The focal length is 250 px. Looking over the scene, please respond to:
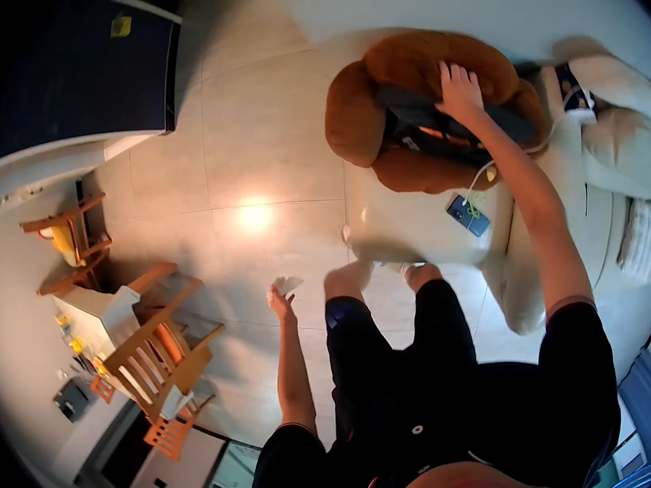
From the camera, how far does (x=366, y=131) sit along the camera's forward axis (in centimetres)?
59.1

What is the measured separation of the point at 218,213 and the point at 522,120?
146.4cm

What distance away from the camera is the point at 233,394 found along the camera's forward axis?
203.7cm

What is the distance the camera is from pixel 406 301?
4.255 feet

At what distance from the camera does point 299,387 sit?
1.565 feet

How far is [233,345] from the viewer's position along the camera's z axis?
67.84 inches

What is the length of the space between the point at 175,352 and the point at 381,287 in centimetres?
131.4

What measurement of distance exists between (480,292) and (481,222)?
62.9cm

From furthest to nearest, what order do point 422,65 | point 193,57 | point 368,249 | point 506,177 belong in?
point 193,57, point 368,249, point 422,65, point 506,177

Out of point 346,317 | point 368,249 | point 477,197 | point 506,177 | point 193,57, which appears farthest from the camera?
point 193,57

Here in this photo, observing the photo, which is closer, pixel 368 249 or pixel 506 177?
pixel 506 177

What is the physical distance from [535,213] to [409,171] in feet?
1.591

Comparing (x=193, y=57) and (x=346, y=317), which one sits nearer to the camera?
(x=346, y=317)

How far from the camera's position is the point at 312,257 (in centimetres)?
130.7

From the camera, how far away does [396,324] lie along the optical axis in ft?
4.336

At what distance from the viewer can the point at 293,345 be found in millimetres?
592

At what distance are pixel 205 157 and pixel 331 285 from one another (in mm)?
1085

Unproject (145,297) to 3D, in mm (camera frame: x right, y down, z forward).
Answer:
(-1423, 400, 1555)

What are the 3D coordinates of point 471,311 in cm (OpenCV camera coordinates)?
(83.2, 38.3, 121.8)

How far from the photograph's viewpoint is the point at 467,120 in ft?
1.298

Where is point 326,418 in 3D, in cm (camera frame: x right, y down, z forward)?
(-0.7, 52.7, 62.6)

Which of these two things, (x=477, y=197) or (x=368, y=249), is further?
(x=368, y=249)

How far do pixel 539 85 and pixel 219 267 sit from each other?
1798 mm
